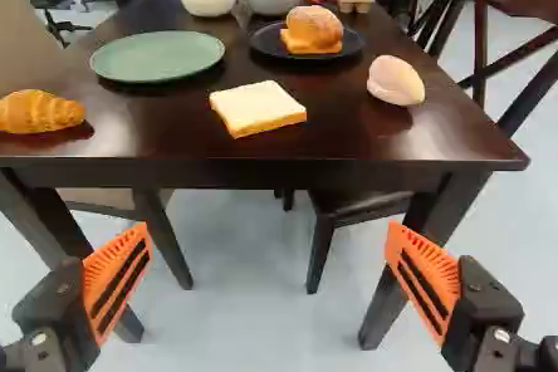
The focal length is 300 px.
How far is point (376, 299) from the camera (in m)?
0.693
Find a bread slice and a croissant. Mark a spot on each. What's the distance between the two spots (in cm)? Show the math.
Bread slice: at (251, 108), depth ≈ 42.5 cm
Croissant: at (25, 112), depth ≈ 39.8 cm
Gap in the image plane ≈ 30.3 cm
Depth gap = 42.5 - 39.8 = 2.7 cm
Distance = sqrt(gap in the image plane^2 + depth gap^2) = sqrt(30.3^2 + 2.7^2) = 30.4 cm
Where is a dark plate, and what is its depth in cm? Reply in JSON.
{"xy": [265, 40], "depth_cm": 67.2}
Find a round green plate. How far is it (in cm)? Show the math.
Position in the image: (153, 55)
Edges: (89, 61), (222, 52)
Apparent size = sqrt((222 - 89)^2 + (61 - 52)^2) = 133 px
Physical size ≈ 25.5 cm
Distance = focal length * physical size / apparent size = 300 * 25.5 / 133 = 57.5 cm
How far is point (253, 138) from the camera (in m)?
0.403
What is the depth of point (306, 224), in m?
1.158
